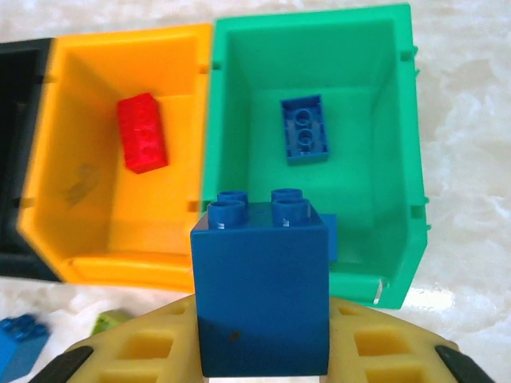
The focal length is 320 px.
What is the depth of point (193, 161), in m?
0.19
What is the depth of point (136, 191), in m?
0.28
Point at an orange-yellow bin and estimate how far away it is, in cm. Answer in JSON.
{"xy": [105, 223], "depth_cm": 26.8}
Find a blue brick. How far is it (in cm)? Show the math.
Location: (261, 259)
Endpoints: (196, 288), (327, 285)
Span in pixels = √((327 − 196)² + (288 − 285)²) = 131 px
Physical span ≈ 3.0 cm
Distance = focal length × physical span / span in pixels = 320 × 3.0 / 131 = 7.3 cm
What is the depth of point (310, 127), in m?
0.24
